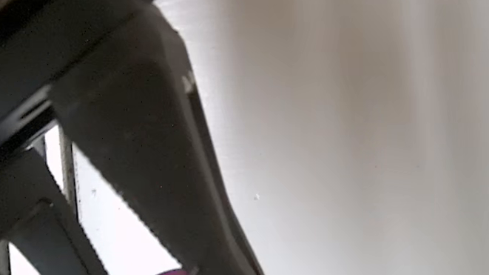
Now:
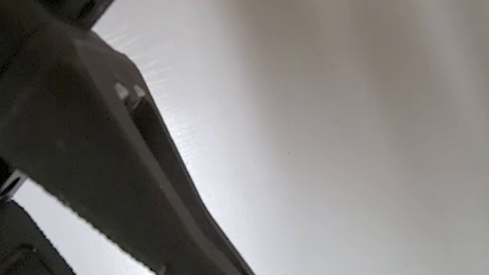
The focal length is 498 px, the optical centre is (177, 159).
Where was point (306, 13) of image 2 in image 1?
[480, 12]
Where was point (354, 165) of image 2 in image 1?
out of view
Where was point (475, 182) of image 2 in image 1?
out of view
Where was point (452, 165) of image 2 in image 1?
out of view
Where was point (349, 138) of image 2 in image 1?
out of view
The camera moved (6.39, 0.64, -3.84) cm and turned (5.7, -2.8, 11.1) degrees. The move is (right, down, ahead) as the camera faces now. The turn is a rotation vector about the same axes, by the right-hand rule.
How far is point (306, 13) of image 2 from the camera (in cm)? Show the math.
In image 1: (480, 12)
Lens distortion: small, but non-square pixels can throw off triangulation
Depth by eye ≈ 25.3 cm
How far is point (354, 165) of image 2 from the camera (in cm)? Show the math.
In image 1: out of view, so can't triangulate
Depth by eye ≈ 24.5 cm
